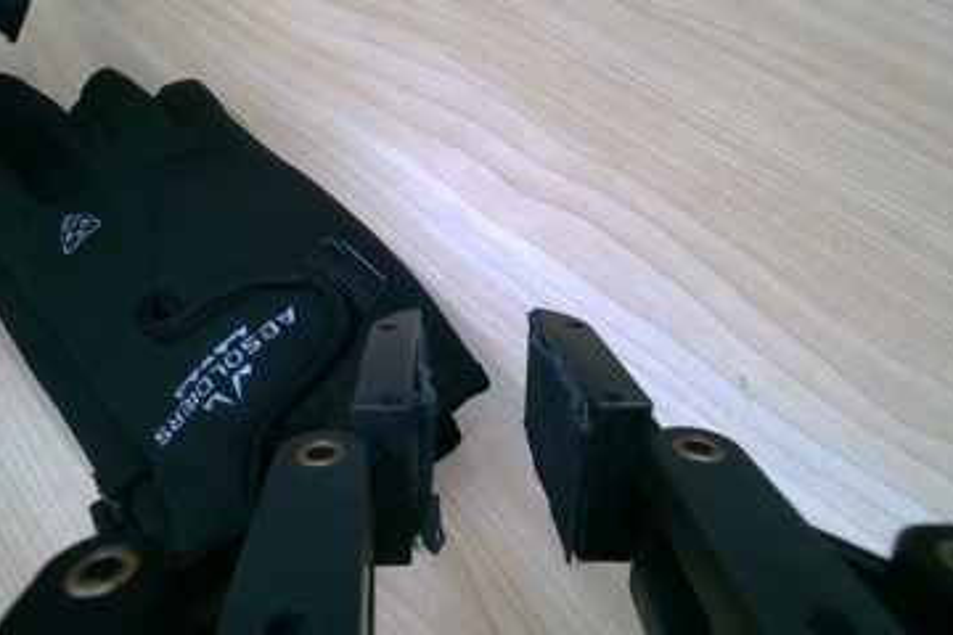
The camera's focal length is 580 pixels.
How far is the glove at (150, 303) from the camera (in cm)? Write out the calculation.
Physical size ≈ 9.9 cm
Endpoints: (34, 372), (328, 198)
Apparent size = √((328 − 34)² + (372 − 198)²) = 342 px
Depth = focal length × physical size ÷ apparent size = 580 × 9.9 ÷ 342 = 16.8 cm
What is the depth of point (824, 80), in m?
0.219
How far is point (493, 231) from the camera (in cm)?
19.9
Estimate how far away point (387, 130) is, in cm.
22.3
